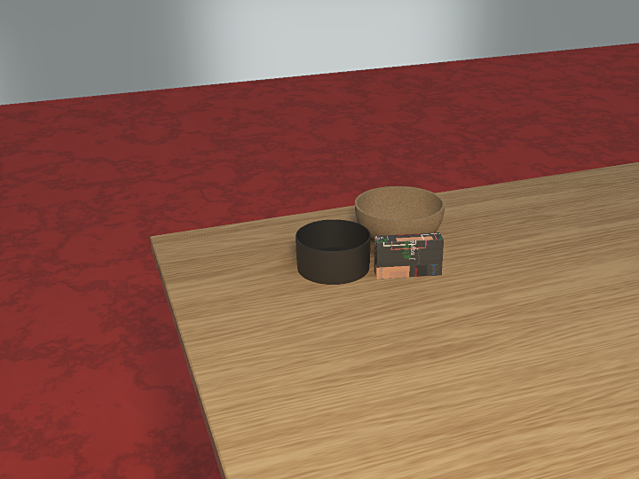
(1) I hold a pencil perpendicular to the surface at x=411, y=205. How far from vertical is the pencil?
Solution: Roughly 69°
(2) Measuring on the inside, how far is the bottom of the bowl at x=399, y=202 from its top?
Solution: Roughly 6.8 cm
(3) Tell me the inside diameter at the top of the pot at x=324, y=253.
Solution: Roughly 10.9 cm
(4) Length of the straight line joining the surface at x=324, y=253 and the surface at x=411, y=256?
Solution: Roughly 13.0 cm
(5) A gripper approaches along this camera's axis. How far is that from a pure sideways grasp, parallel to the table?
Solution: Roughly 26°
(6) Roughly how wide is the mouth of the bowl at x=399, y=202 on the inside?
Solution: Roughly 13.5 cm
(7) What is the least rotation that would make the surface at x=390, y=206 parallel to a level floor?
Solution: Roughly 67°
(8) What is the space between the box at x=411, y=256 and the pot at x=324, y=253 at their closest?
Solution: Roughly 0.7 cm
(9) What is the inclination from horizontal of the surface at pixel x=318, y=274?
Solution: Roughly 88°
